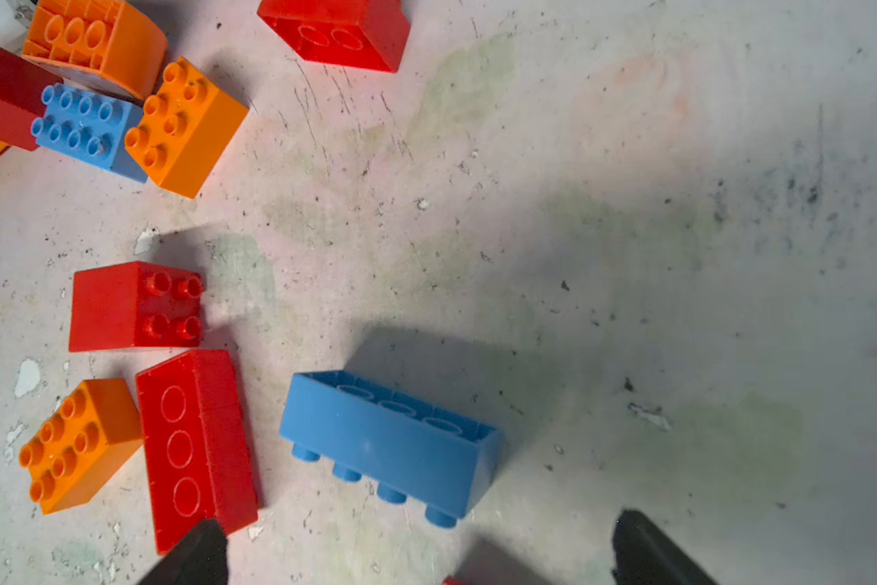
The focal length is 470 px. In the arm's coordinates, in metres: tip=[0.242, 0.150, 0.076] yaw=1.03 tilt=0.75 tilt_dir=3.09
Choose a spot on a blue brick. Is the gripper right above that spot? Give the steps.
Blue brick: at (390, 438)
Going straight down, the gripper lands at: (463, 493)
Gap right in the picture ≈ -0.022 m
Gap up in the picture ≈ 0.011 m
Picture right, in the arm's axes = (cos(yaw), sin(yaw)) = (cos(1.03), sin(1.03)) = (0.515, 0.857)
Picture up, in the arm's axes = (-sin(yaw), cos(yaw)) = (-0.857, 0.515)
Move = gap right * picture right + gap up * picture up = -0.022 * (0.515, 0.857) + 0.011 * (-0.857, 0.515) = (-0.021, -0.013) m
Goal = tip + move = (0.242, 0.150) + (-0.021, -0.013) = (0.221, 0.137) m
Distance to move = sqrt((-0.021)^2 + (-0.013)^2) = 0.025 m
Lined up (within 0.02 m)? 0.025 >= 0.02, so no
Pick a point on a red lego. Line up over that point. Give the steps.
Red lego: at (335, 10)
Going straight down, the gripper lands at: (463, 493)
Gap right in the picture ≈ -0.044 m
Gap up in the picture ≈ 0.146 m
Picture right, in the arm's axes = (cos(yaw), sin(yaw)) = (cos(1.03), sin(1.03)) = (0.515, 0.857)
Picture up, in the arm's axes = (-sin(yaw), cos(yaw)) = (-0.857, 0.515)
Move = gap right * picture right + gap up * picture up = -0.044 * (0.515, 0.857) + 0.146 * (-0.857, 0.515) = (-0.148, 0.037) m
Goal = tip + move = (0.242, 0.150) + (-0.148, 0.037) = (0.094, 0.187) m
Distance to move = sqrt((-0.148)^2 + 0.037^2) = 0.153 m
Lined up before the move (within 0.02 m)? 0.153 >= 0.02, so no
